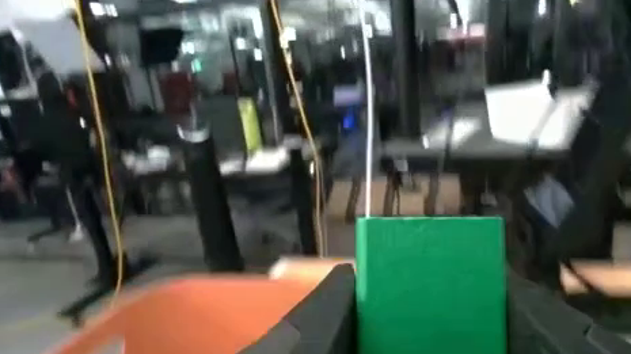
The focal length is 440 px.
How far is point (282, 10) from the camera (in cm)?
326.3
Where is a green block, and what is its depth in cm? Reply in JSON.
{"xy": [429, 258], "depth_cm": 8.8}
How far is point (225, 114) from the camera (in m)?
2.316
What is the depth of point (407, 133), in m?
0.909
